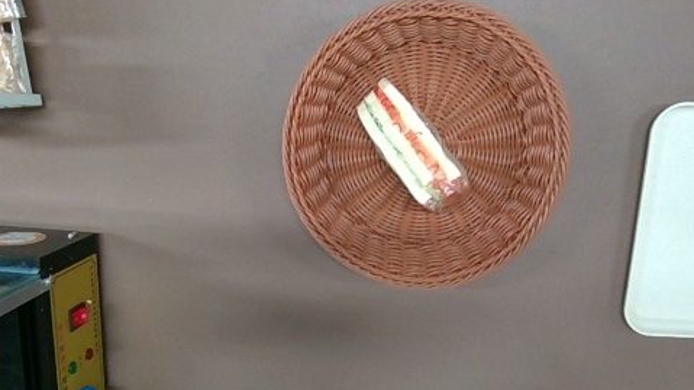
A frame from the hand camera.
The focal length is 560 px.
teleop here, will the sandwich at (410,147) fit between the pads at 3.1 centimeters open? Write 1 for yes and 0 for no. 0
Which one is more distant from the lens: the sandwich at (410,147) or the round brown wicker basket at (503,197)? the round brown wicker basket
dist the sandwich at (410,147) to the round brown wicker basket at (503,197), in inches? roughly 5.7 inches
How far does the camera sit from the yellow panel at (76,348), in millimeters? roughly 637 millimeters
